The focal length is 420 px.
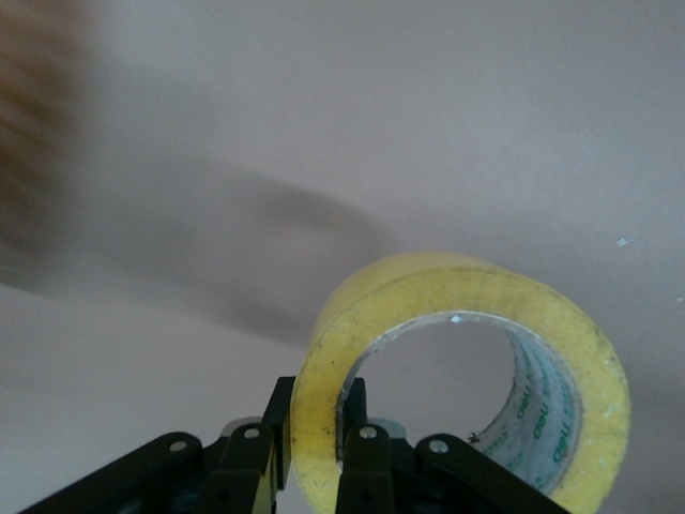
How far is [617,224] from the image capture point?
0.979 feet

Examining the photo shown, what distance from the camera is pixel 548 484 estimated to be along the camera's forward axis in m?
0.14

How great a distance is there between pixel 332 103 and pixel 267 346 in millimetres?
182

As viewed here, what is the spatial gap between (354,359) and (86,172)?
24.3cm

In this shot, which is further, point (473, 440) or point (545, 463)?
point (473, 440)

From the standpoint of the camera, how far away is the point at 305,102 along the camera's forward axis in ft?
0.88

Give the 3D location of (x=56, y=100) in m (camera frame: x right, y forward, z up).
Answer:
(-0.181, 0.257, 0.101)

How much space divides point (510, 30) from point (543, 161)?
0.09m

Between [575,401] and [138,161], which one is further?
[138,161]

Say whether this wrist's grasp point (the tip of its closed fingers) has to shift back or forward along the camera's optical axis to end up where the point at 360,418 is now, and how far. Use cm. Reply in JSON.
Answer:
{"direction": "back", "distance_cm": 3.5}

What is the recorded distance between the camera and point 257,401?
0.33 m

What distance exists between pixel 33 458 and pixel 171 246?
0.735 ft

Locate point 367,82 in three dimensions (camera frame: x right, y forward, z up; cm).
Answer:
(1.4, 26.6, 11.5)

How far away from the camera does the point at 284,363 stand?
322 mm

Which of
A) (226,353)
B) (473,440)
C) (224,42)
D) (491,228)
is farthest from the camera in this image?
(226,353)

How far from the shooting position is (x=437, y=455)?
106 mm

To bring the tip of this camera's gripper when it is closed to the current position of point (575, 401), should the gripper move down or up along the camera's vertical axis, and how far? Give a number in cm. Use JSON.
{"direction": "up", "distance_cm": 1.8}

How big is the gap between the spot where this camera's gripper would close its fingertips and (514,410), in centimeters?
8.2

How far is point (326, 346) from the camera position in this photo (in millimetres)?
131

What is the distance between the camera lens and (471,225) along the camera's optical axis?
0.29 meters

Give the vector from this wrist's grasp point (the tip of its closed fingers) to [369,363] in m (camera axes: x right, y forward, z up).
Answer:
(0.029, 0.160, -0.017)

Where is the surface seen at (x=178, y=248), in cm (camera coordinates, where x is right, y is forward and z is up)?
(-11.8, 29.2, 0.9)

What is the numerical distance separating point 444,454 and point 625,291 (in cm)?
28.2

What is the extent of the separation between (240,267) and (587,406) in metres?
0.23

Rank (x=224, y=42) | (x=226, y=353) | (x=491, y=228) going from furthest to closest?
(x=226, y=353)
(x=491, y=228)
(x=224, y=42)

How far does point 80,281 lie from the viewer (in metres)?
0.30
